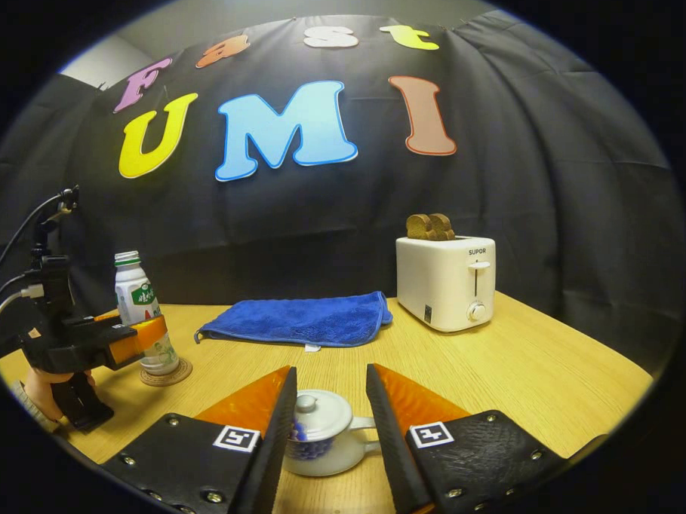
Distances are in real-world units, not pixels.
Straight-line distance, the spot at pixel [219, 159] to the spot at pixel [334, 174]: 0.317m.
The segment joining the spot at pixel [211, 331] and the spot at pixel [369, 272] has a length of 0.404m.
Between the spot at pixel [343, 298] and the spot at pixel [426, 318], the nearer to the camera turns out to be the spot at pixel [426, 318].
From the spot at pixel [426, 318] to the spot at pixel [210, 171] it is 0.651m.
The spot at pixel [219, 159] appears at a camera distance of 0.540m.
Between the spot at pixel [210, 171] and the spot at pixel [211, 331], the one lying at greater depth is the spot at pixel [210, 171].
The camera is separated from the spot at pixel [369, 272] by 0.612m.
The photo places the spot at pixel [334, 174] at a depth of 0.570m.
